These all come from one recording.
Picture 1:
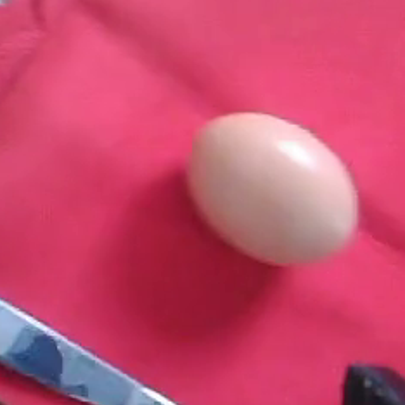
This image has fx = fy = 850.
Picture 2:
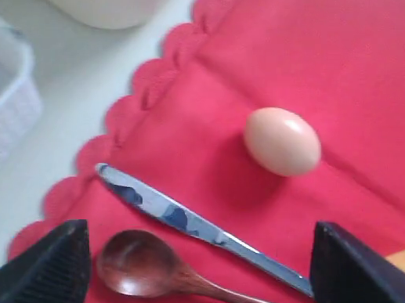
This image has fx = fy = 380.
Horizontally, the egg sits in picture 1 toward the right.
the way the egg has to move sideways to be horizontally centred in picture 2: left.
